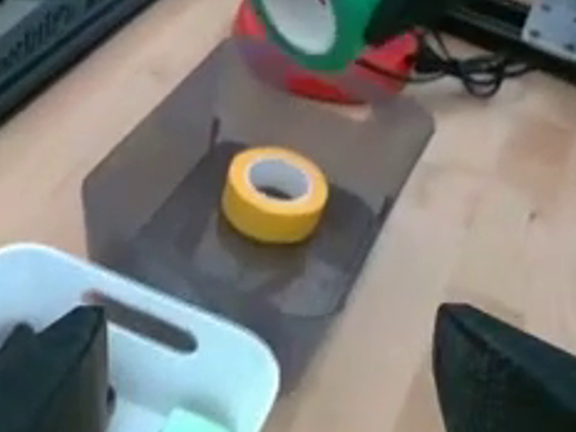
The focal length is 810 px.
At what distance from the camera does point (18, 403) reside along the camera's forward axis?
7.4 cm

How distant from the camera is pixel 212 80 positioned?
1.627 ft

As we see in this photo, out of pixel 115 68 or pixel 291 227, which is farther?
pixel 115 68

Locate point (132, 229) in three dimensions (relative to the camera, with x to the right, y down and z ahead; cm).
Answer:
(-9.2, 0.8, 46.6)

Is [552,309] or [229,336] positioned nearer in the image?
[229,336]

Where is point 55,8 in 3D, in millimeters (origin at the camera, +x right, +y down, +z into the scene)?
(-323, -288, 1077)

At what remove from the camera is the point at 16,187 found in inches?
18.68

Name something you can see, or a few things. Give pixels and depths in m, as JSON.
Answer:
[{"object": "grey bin", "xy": [165, 184], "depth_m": 0.487}, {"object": "yellow tape roll", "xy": [276, 194], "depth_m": 0.499}]

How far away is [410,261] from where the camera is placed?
511mm

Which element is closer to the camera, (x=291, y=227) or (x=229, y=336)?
(x=229, y=336)

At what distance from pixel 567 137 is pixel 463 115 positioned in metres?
0.081

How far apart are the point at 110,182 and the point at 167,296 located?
0.090 meters

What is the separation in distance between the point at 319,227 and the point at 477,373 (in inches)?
16.27

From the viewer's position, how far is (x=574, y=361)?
92mm

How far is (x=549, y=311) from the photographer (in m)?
0.508

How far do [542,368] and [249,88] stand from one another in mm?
452

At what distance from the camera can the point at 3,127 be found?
50.8cm

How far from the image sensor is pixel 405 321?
476mm
